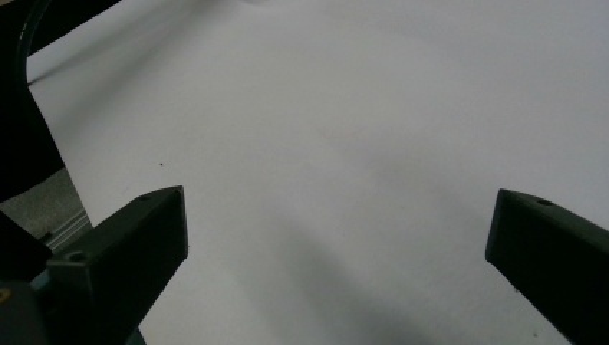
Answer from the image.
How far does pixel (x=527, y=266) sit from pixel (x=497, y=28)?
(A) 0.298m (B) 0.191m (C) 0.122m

(B)

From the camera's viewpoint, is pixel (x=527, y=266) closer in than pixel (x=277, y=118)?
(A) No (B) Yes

(B)

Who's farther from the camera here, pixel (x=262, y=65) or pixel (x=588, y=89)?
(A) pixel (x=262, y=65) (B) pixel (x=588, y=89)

(A)

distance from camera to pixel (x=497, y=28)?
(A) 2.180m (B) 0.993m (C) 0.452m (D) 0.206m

(D)

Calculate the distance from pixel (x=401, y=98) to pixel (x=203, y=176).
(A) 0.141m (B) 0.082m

(A)

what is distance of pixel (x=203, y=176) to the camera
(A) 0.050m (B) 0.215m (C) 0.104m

(B)

